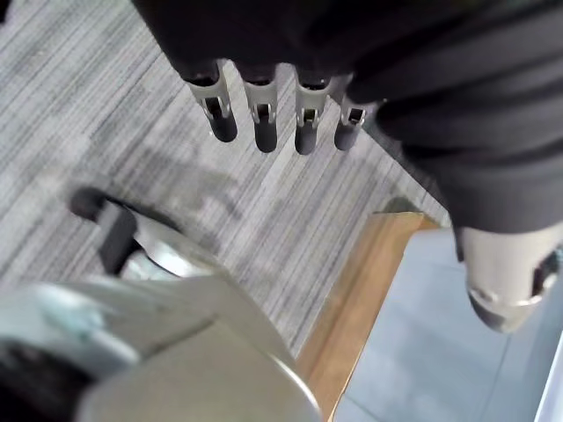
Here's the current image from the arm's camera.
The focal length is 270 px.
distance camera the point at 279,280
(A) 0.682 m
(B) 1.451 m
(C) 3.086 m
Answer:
A
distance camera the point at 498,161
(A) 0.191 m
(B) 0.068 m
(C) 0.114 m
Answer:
B
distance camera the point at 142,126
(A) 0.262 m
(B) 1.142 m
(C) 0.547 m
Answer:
C
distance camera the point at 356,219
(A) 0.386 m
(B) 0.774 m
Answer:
B
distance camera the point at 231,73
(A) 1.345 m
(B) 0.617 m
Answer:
B
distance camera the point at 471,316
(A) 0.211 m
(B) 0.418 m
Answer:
B
